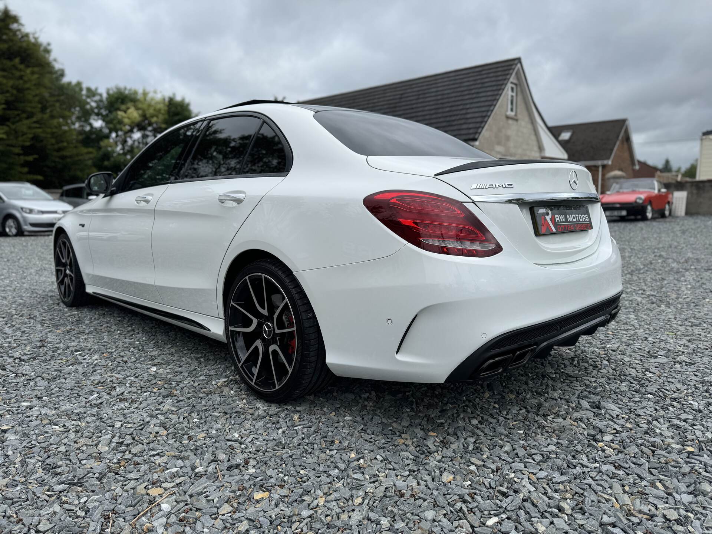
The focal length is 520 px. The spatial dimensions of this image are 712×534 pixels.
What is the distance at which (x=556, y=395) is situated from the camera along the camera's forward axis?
2816mm

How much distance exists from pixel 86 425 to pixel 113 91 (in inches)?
1946

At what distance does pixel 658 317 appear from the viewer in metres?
4.45

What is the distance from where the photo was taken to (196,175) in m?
3.30

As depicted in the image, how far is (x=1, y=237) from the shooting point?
14.0 m

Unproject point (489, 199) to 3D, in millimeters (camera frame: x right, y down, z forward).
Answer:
(554, -280, 2143)

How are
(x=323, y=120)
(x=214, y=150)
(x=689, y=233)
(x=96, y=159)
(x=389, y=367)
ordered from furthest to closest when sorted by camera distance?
(x=96, y=159), (x=689, y=233), (x=214, y=150), (x=323, y=120), (x=389, y=367)

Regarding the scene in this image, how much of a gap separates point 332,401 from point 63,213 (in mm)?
14047

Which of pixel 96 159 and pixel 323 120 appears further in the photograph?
pixel 96 159

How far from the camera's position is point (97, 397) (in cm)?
287

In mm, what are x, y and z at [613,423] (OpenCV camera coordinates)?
(1245, 755, 2488)

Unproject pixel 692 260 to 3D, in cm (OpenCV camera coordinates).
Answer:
(519, -11, 795)

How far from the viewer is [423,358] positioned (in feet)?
6.91

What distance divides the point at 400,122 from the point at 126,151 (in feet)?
144

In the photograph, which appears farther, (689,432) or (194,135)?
(194,135)

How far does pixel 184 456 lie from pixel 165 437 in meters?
0.23

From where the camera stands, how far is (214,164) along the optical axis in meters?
3.20

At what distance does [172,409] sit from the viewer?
2721mm

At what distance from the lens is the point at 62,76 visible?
4716 cm

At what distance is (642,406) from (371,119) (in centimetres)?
216

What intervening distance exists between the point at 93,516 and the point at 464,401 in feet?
5.82

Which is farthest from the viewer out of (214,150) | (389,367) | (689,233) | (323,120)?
(689,233)

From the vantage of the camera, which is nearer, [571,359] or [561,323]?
[561,323]
